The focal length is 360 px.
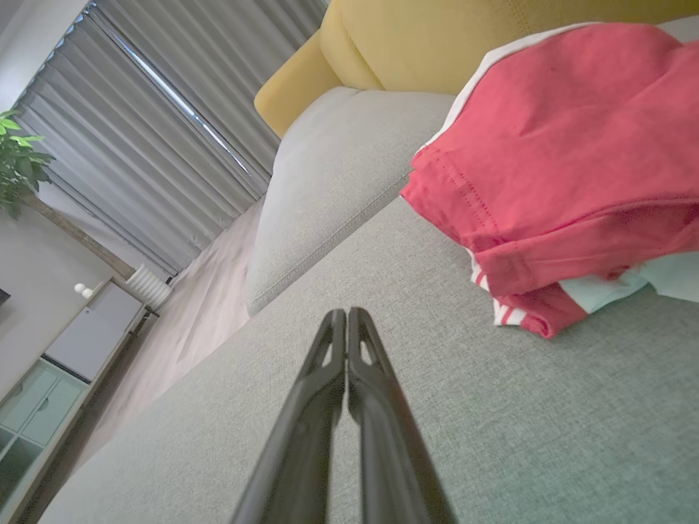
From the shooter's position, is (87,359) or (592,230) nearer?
(592,230)

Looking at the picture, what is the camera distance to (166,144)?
342.5 centimetres

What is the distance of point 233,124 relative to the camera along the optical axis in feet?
11.217

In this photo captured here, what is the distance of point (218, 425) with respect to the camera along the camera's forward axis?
0.294 meters

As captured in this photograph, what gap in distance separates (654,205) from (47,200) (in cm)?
426.3

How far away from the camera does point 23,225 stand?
2.811 metres

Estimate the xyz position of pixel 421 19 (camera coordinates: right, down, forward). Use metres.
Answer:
(0.130, -0.436, 0.675)

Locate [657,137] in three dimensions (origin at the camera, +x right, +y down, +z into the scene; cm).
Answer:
(12.3, -5.0, 14.5)

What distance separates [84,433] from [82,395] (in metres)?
0.262

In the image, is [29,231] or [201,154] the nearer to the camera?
[29,231]

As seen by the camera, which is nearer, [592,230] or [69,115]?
[592,230]

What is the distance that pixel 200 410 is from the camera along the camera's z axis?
34.0cm

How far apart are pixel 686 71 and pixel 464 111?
11.2cm

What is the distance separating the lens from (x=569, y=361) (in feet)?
0.504

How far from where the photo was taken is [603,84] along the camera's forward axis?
0.195m

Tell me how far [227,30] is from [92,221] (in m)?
2.216

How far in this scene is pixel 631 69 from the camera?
0.189 metres

